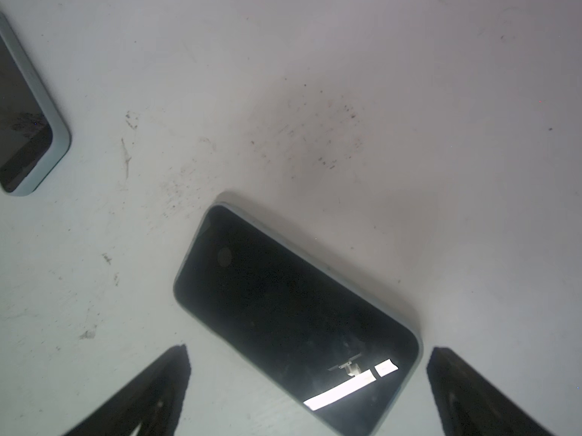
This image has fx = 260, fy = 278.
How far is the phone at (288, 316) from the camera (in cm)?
15.2
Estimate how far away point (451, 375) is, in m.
0.08
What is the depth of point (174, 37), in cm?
18.0
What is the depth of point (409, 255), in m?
0.15
